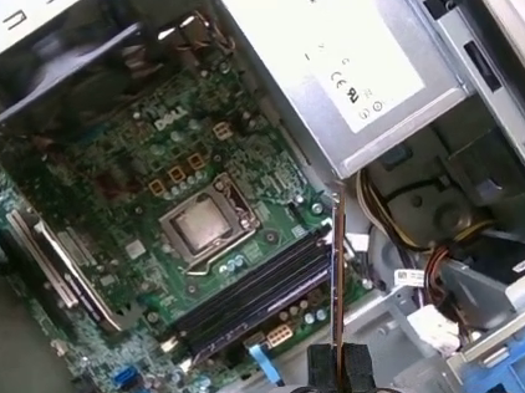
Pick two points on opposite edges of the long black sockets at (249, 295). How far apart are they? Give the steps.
Real size ≈ 3.7 cm
Endpoints: (240, 280), (265, 319)
Apparent size = √((265 - 240)² + (319 - 280)²) = 46 px
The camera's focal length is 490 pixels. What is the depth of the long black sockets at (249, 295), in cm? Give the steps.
Distance = focal length · real size / apparent size = 490 · 3.7 / 46 = 39.4 cm
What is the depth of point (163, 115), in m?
0.39
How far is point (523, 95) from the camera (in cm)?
23.3
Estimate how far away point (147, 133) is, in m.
0.39
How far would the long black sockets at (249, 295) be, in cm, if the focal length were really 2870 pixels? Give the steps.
Distance = focal length · real size / apparent size = 2870 · 3.7 / 46 = 230.8 cm
